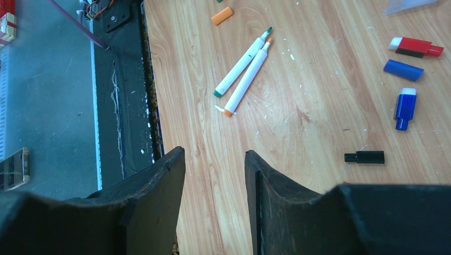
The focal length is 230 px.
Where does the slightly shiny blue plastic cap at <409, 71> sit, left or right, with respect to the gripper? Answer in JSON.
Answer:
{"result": "right"}
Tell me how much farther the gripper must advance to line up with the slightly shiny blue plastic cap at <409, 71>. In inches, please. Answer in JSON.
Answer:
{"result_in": 3.8}
